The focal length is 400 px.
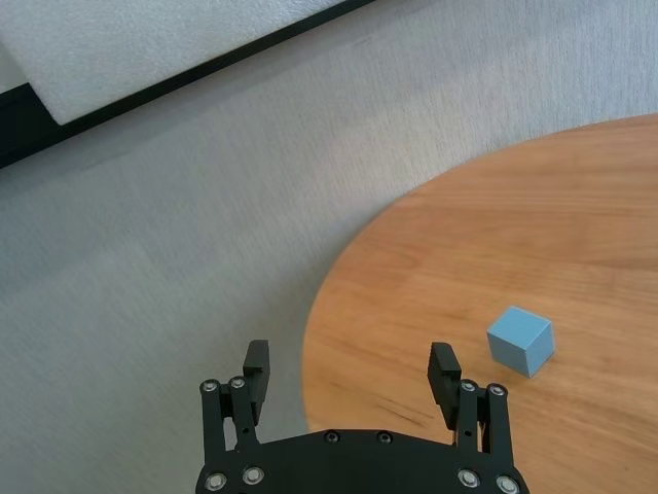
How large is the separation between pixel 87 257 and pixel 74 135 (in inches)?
5.51

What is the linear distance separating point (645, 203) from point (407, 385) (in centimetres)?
28.7

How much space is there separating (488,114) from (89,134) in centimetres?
50.2

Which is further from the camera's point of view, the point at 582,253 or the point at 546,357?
the point at 582,253

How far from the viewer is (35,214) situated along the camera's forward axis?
1.374 ft

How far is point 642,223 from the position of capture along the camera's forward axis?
13.90 inches

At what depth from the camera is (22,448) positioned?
504mm

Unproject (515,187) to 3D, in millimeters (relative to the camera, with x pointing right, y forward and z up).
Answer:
(226, 475, 75)

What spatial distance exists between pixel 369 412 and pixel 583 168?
1.226ft

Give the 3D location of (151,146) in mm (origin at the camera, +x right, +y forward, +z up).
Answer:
(-187, 434, 113)

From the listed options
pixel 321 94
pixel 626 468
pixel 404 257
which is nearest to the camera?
pixel 626 468

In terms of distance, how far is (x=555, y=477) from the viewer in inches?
8.71

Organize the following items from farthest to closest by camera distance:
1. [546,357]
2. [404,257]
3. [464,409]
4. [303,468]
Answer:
[404,257] > [546,357] > [464,409] > [303,468]

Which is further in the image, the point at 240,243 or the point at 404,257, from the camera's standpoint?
the point at 240,243

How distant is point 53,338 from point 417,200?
1.574ft

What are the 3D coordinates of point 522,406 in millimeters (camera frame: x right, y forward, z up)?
(129, 260, -101)

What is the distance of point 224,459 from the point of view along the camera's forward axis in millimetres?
101

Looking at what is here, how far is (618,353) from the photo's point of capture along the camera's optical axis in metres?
0.266

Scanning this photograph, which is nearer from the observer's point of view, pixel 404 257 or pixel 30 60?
pixel 30 60

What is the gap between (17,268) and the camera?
0.431 meters

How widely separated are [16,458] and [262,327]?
344 millimetres

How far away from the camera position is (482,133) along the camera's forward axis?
1.882 ft

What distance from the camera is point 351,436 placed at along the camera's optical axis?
0.355 feet
